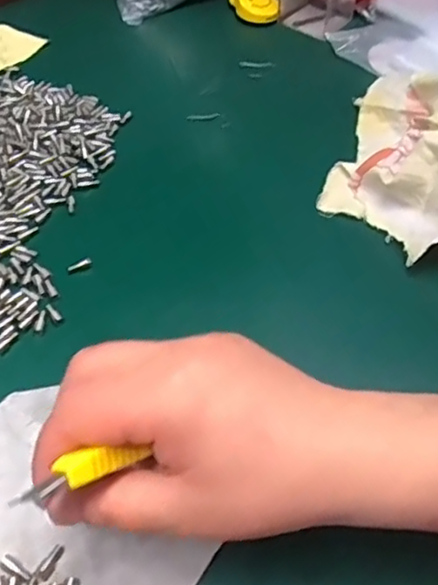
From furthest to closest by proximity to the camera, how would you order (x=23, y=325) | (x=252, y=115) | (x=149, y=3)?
(x=149, y=3), (x=252, y=115), (x=23, y=325)

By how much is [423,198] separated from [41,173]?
0.259 metres

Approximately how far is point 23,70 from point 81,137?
0.114 metres

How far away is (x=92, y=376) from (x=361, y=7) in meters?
0.516

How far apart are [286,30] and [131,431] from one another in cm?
47.5

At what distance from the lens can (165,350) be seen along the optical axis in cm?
24.5

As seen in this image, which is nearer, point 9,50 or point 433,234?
point 433,234

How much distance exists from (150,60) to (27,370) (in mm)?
329

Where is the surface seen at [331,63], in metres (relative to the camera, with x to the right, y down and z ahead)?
(0.100, -0.203, 0.546)

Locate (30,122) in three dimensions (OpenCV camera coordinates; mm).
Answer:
(-136, -124, 466)

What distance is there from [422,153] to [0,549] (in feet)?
1.044

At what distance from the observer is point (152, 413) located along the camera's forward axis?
0.755ft

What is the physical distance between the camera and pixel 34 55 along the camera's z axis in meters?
0.546

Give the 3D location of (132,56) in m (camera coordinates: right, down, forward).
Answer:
(-0.077, -0.212, 0.563)

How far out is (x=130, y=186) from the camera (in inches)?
17.60

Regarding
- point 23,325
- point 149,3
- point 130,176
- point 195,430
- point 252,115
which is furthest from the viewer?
point 149,3

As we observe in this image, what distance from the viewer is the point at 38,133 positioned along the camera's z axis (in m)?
0.462

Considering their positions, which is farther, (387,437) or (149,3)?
(149,3)

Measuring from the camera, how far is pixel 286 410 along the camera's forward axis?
0.237m

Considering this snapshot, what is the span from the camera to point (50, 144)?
45.8 centimetres

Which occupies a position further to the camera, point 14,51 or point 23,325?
point 14,51

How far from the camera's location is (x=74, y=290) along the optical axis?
1.254 ft

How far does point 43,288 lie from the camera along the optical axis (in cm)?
37.9
